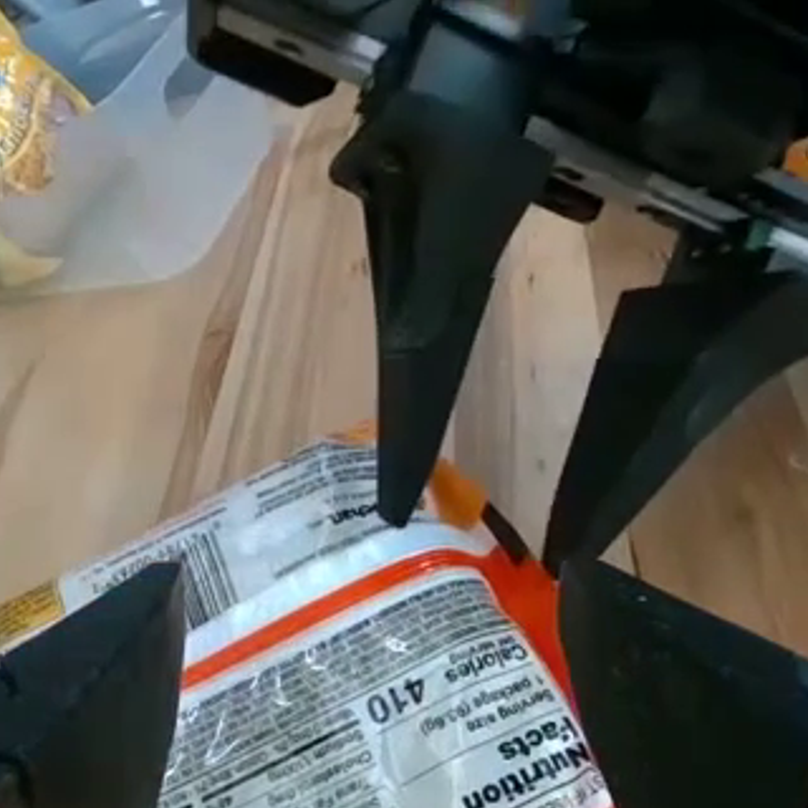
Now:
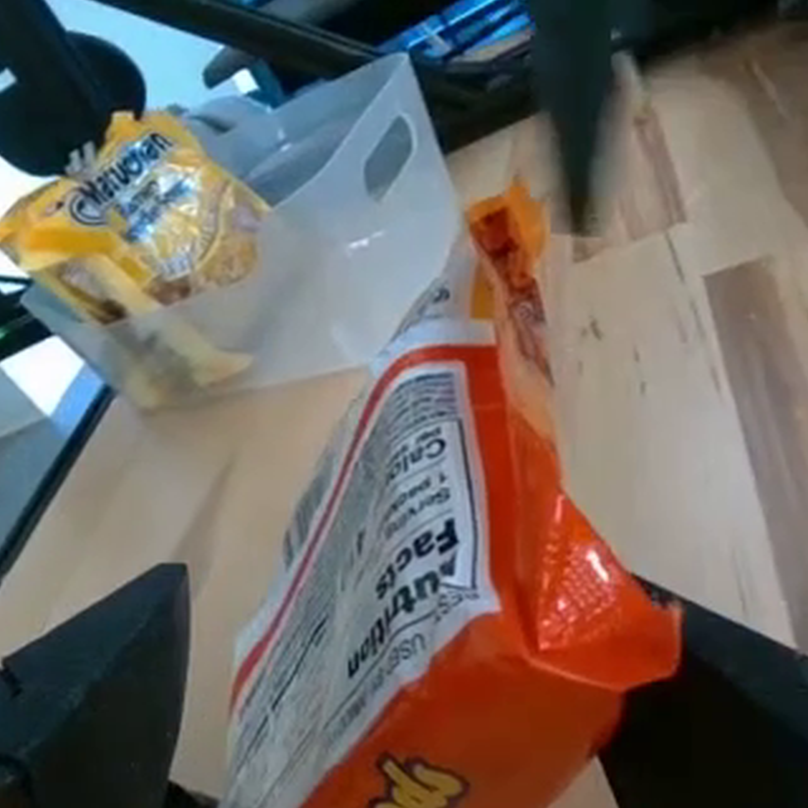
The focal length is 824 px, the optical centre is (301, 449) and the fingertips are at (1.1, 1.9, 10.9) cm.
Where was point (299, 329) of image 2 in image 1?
[107, 237]
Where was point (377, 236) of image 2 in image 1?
[182, 153]
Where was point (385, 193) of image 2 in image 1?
[186, 113]
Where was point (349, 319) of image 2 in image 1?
[153, 232]
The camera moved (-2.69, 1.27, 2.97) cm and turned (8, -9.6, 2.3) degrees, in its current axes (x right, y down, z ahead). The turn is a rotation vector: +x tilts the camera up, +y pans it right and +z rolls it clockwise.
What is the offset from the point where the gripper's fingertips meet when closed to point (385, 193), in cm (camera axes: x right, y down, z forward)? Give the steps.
Same point in image 1: (186, 113)
Lens distortion: small
Without the rotation = (186, 113) rotated by (-8, 9.6, -2.3) degrees = (317, 245)
Shift in x = 317 - 385 = -68 px
Pixels from centre = 317 - 301 = 16 px
Depth = (focal length * move right - pixels from centre * move ahead) / shift = (824 * (-2.69) - 16 * 2.97) / (-68) = (-2216.56 - 47.52) / (-68) = -2264.08 / (-68) = 33.3 cm
Right of the camera = (x - centre x) * depth / focal length = (385 - 301) * 33.3 / 824 = 3.4 cm
Down from the camera = (y - centre y) * depth / focal length = (193 - 449) * 33.3 / 824 = -10.3 cm
Offset = (right, down, depth) - fingertips = (3.4, -10.3, 33.3) - (1.1, 1.9, 10.9) = (2.3, -12.2, 22.4) cm
Between the fingers? no
